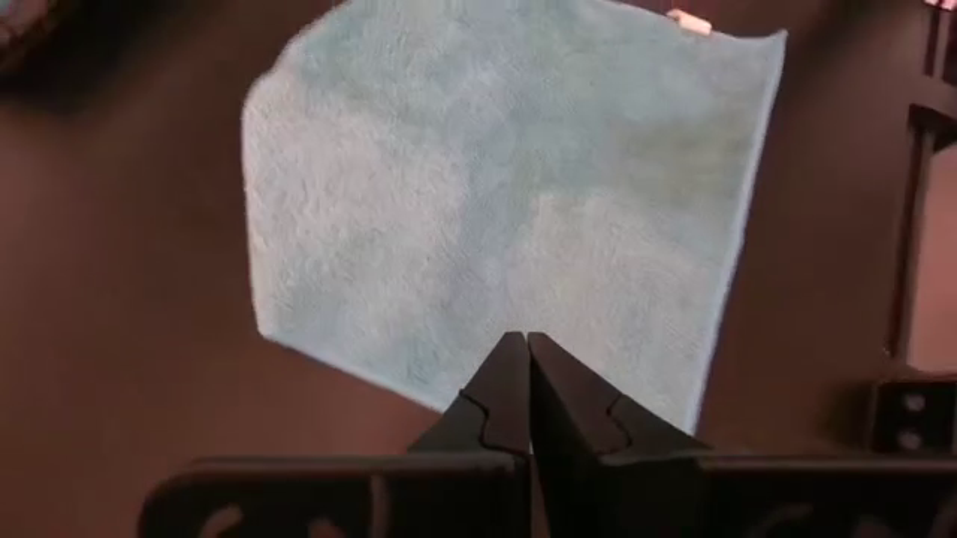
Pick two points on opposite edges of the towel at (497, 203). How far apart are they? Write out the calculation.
True size ≈ 28.6 cm
Opposite edges: (244, 183), (743, 224)
Size in pixels = √((743 - 244)² + (224 - 183)²) = 501 px
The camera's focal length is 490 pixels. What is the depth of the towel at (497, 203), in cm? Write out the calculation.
Distance from the camera = focal length × true size / size in pixels = 490 × 28.6 / 501 = 28.0 cm
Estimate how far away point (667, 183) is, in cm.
28.3
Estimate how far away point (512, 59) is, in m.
0.31
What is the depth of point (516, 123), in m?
0.29
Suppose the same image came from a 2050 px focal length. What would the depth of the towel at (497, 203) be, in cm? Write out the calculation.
Distance from the camera = focal length × true size / size in pixels = 2050 × 28.6 / 501 = 117.0 cm
